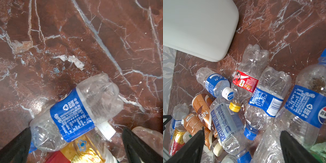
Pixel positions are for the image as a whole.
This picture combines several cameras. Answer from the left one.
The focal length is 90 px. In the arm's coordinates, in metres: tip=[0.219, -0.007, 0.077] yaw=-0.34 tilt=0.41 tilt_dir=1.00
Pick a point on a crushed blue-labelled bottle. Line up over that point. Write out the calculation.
Crushed blue-labelled bottle: pixel (72, 117)
Spot straight below the gripper: (74, 124)
Offset right in the picture ≈ -0.002 m
Offset up in the picture ≈ 0.009 m
Picture right, in the arm's axes = (cos(yaw), sin(yaw)) = (cos(-0.34), sin(-0.34)) = (0.943, -0.333)
Picture up, in the arm's axes = (-sin(yaw), cos(yaw)) = (0.333, 0.943)
Move = offset right · picture right + offset up · picture up = -0.002 · (0.943, -0.333) + 0.009 · (0.333, 0.943) = (0.001, 0.009) m
New position = tip + move = (0.219, -0.007) + (0.001, 0.009) = (0.220, 0.002) m
Length of the move = √(0.001² + 0.009²) = 0.009 m
Lined up already (within 0.02 m)? 0.009 < 0.02, so yes
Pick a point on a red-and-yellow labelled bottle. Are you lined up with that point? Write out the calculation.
Red-and-yellow labelled bottle: pixel (81, 152)
Spot straight below the gripper: (74, 124)
Offset right in the picture ≈ 0.011 m
Offset up in the picture ≈ -0.039 m
Picture right, in the arm's axes = (cos(yaw), sin(yaw)) = (cos(-0.34), sin(-0.34)) = (0.943, -0.333)
Picture up, in the arm's axes = (-sin(yaw), cos(yaw)) = (0.333, 0.943)
Move = offset right · picture right + offset up · picture up = 0.011 · (0.943, -0.333) + (-0.039) · (0.333, 0.943) = (-0.003, -0.040) m
New position = tip + move = (0.219, -0.007) + (-0.003, -0.040) = (0.216, -0.047) m
Length of the move = √((-0.003)² + (-0.040)²) = 0.040 m
Lined up (within 0.02 m)? 0.040 ≥ 0.02, so no
